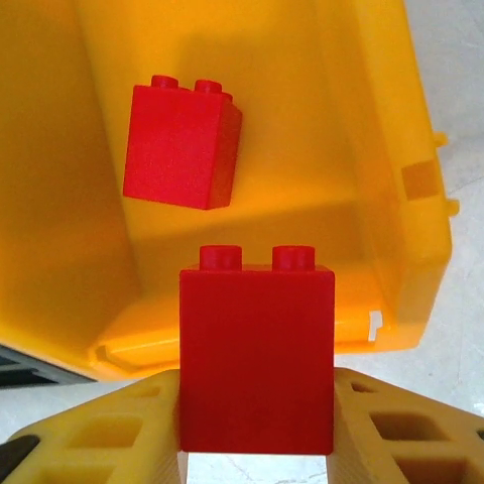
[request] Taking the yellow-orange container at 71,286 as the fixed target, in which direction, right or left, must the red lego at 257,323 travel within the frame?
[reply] Left
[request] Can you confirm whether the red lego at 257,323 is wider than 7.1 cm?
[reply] Nope
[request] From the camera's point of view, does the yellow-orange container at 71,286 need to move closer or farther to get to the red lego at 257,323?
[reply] Closer
